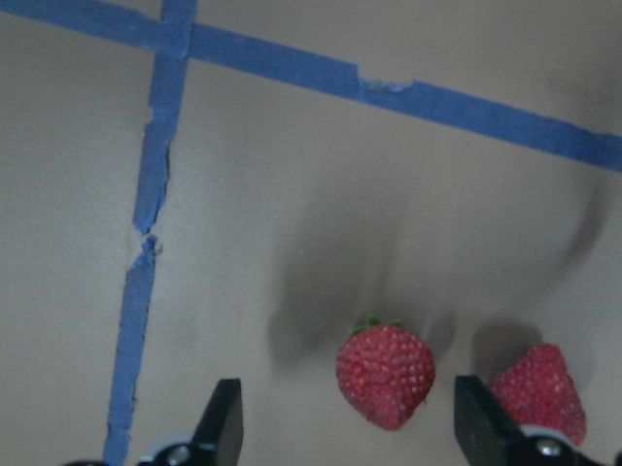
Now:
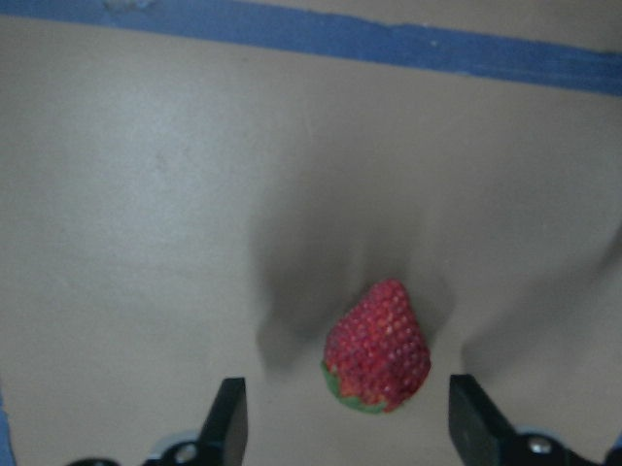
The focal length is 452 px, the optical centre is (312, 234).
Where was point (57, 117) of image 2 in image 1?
[286, 168]
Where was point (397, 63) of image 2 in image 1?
[593, 163]
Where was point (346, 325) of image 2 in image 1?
[509, 383]
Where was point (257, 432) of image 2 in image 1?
out of view
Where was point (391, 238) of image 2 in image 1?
[551, 308]
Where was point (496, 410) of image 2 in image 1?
on the gripper
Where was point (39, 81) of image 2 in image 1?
[281, 136]
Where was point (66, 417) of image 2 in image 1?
hidden
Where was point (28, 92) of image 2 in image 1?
[268, 144]
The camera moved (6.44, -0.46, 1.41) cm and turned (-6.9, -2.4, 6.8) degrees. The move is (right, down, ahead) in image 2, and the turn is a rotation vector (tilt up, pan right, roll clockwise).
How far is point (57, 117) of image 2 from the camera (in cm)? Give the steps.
Same point in image 1: (286, 168)
Lens distortion: small
Corrected for the turn = (286, 168) rotated by (6.9, 2.4, -6.8) degrees = (293, 114)
Disparity in x = 293 − 57 = 236 px
Pixels from centre = 293 − 312 = -19 px
Depth = (focal length × move right − pixels from centre × move ahead) / disparity = (452 × 6.44 − (-19) × 1.41) / 236 = (2910.88 − (-26.79)) / 236 = 2937.67 / 236 = 12.4 cm
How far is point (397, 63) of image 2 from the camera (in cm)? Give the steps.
Same point in image 1: (593, 163)
Lens distortion: small
Corrected for the turn = (593, 163) rotated by (6.9, 2.4, -6.8) degrees = (615, 67)
Disparity in x = 615 − 397 = 218 px
Pixels from centre = 615 − 312 = 303 px
Depth = (focal length × move right − pixels from centre × move ahead) / disparity = (452 × 6.44 − 303 × 1.41) / 218 = (2910.88 − 427.23) / 218 = 2483.65 / 218 = 11.4 cm
